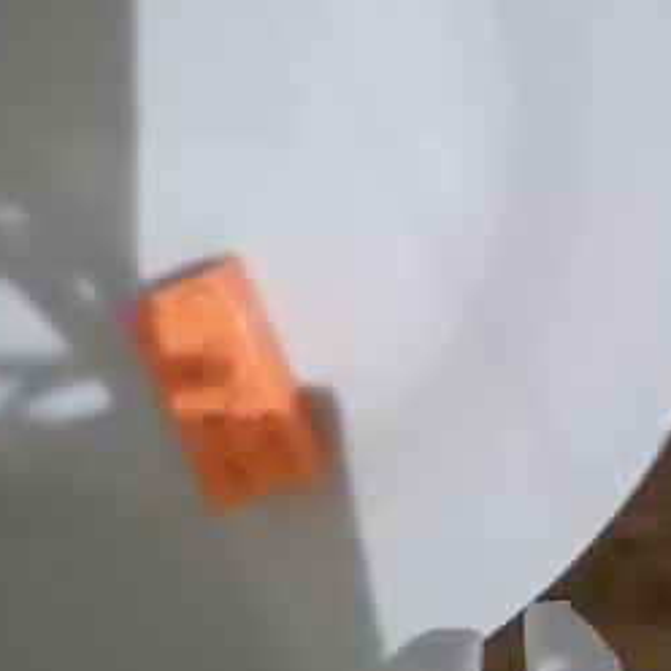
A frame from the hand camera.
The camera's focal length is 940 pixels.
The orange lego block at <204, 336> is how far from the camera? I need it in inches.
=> Its depth is about 5.6 in.
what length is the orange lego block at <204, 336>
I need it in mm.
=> I'd put the orange lego block at <204, 336> at 35 mm.
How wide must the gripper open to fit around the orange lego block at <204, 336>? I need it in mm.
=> About 19 mm, judging by the image.
